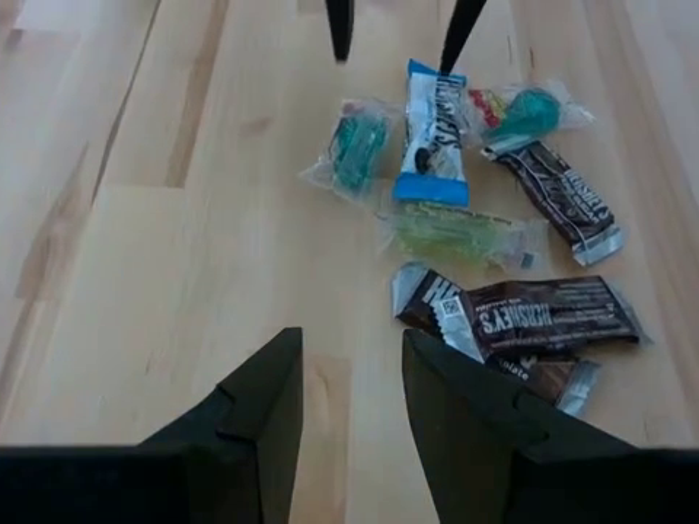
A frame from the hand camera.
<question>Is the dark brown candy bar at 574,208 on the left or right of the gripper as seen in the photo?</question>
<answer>Right</answer>
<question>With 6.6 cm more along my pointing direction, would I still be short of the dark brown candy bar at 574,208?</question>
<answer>Yes</answer>
